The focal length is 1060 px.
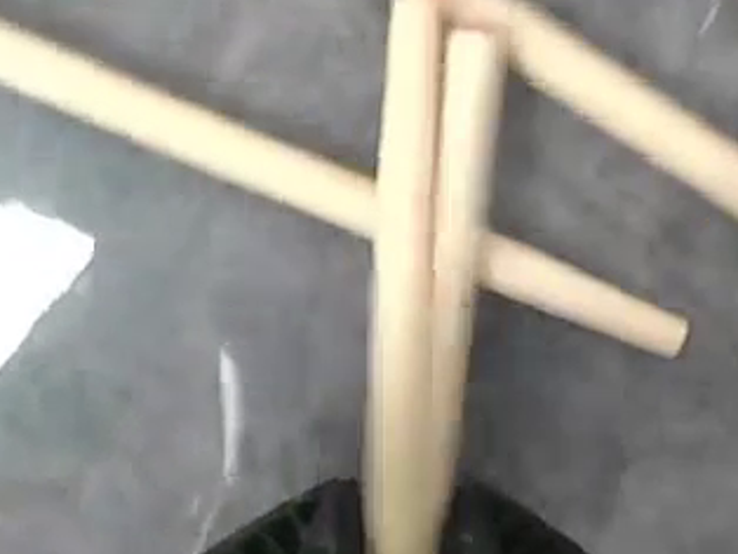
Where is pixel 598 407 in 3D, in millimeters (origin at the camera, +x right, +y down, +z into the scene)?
(27, 15, 123)

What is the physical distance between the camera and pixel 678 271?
118 mm

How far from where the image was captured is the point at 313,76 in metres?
0.117

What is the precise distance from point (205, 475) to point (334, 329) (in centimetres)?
2.5

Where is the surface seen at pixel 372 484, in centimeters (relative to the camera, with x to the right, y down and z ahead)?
(0.0, 2.5, 12.6)

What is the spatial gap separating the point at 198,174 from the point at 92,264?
1.6 centimetres

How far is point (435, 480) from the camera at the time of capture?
0.123 meters

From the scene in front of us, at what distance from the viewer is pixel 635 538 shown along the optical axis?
0.418 feet

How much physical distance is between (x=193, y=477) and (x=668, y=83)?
0.073 meters

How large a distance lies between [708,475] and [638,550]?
1.3 cm

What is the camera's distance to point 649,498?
12.6cm

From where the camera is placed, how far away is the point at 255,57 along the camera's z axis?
11.7 cm

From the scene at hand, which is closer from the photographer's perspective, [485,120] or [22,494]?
[485,120]

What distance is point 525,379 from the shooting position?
0.123m

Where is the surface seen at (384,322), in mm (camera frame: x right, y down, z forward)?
(2, 5, 119)

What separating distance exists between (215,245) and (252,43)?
23mm

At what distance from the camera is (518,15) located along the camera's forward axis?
0.111 m

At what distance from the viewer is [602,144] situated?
11.6cm

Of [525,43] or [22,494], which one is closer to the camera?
[525,43]
